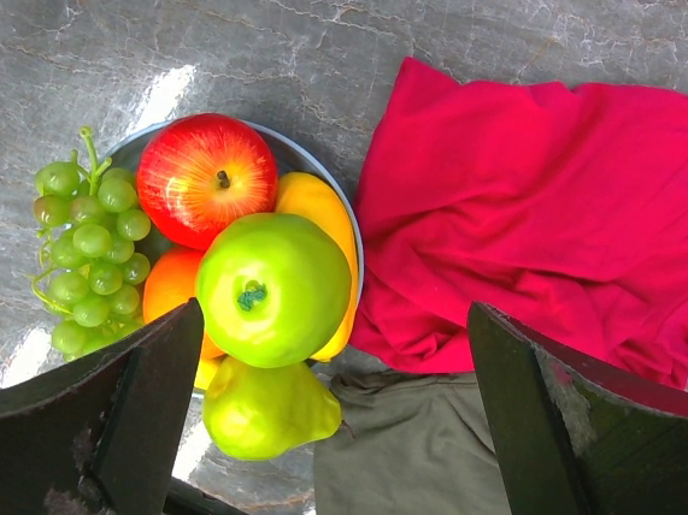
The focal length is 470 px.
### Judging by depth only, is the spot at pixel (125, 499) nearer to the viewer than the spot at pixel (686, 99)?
Yep.

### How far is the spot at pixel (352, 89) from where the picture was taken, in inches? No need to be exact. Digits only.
12

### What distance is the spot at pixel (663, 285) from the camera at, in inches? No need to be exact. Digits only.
13

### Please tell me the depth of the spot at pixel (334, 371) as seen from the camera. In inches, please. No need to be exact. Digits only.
14

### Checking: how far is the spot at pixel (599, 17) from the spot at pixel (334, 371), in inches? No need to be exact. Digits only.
12

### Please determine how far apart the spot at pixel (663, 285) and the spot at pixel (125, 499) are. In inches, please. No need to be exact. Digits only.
14

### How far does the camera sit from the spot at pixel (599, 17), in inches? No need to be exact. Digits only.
12

